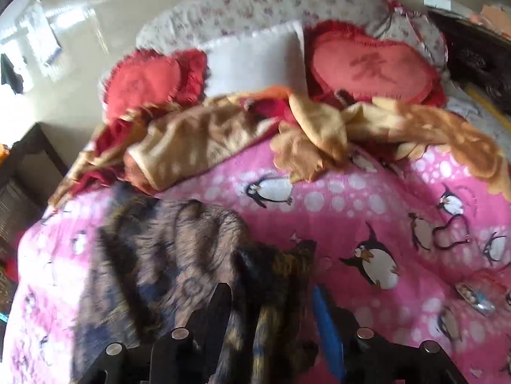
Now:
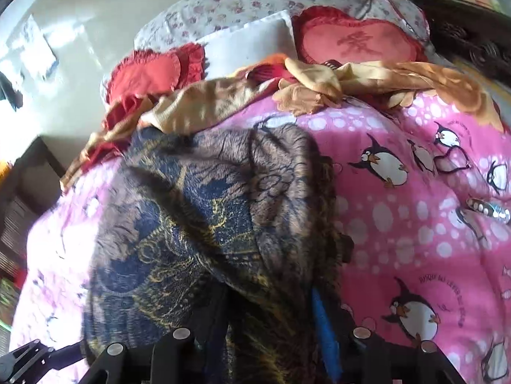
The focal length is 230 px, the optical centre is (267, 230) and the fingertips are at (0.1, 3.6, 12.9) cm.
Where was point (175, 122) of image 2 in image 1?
[162, 167]
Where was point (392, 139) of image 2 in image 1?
[392, 230]
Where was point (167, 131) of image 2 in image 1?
[152, 178]
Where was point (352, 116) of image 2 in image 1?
[354, 193]
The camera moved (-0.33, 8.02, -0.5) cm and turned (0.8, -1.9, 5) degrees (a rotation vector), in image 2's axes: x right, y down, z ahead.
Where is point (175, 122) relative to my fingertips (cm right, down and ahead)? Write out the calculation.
Match in image 1: (162, 167)
Lens distortion: too large to triangulate
Depth: about 26.2 cm
Right of the camera: about -12.2 cm
Down from the camera: about -14.2 cm
Offset = (right, down, depth) - fingertips = (-12.2, -14.2, 26.2) - (0.1, 3.6, 12.9) = (-12.3, -17.8, 13.3) cm
Between the fingers? no
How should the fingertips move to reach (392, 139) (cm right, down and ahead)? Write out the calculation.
Match in image 1: (392, 230)
Lens distortion: too large to triangulate
Depth: about 18.8 cm
Right of the camera: about 12.2 cm
Down from the camera: about -8.9 cm
Offset = (right, down, depth) - fingertips = (12.2, -8.9, 18.8) - (0.1, 3.6, 12.9) = (12.1, -12.5, 5.9) cm
Between the fingers? no
